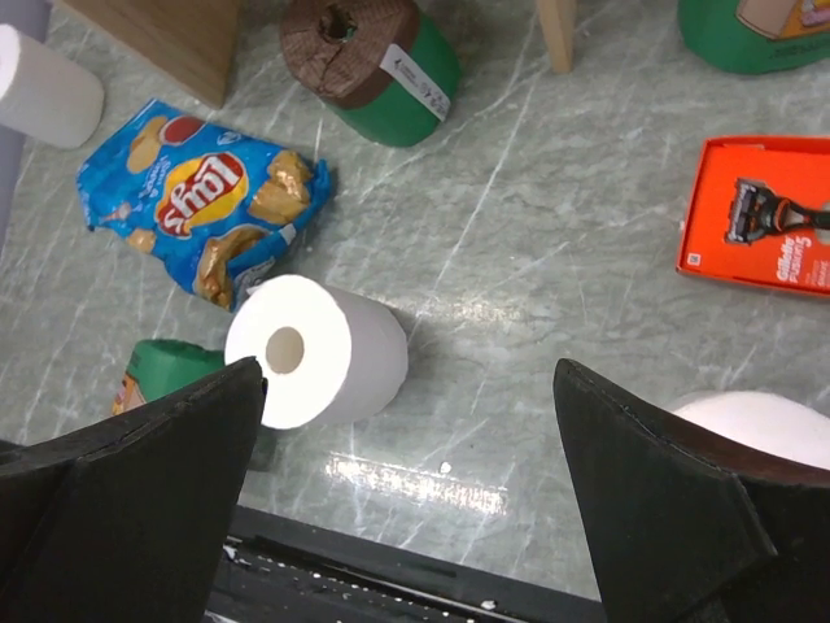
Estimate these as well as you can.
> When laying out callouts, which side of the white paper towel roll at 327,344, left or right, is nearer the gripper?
right
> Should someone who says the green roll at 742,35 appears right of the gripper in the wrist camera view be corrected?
no
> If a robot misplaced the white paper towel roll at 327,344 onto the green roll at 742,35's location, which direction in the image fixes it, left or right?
left
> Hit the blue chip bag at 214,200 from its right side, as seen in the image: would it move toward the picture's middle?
no
